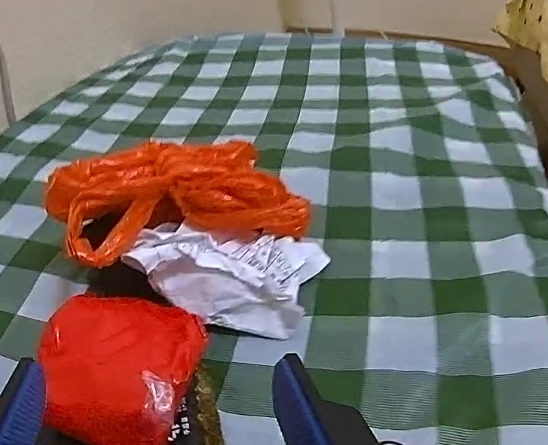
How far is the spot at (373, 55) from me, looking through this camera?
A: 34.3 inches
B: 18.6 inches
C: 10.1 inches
B

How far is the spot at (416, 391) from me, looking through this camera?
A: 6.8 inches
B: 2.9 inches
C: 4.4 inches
A

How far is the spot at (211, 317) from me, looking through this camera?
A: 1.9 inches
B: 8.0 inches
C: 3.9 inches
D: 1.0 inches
B

